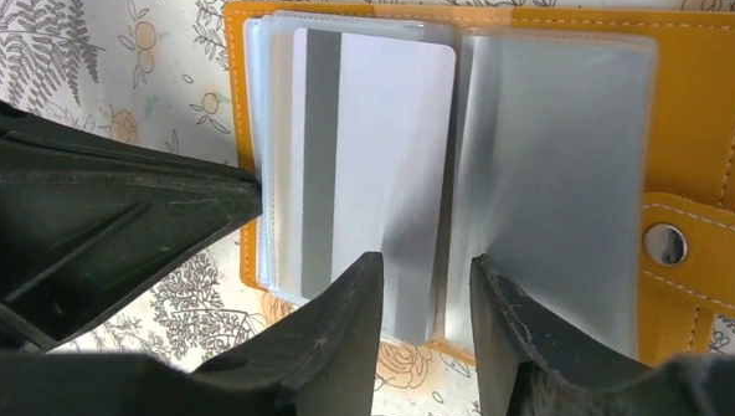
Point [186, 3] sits 205mm from the camera.
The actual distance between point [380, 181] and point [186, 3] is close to 111mm.
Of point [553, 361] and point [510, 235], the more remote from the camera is point [510, 235].
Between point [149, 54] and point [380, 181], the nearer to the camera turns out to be point [380, 181].
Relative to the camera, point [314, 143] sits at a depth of 164mm.
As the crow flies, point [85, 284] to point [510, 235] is 141mm.
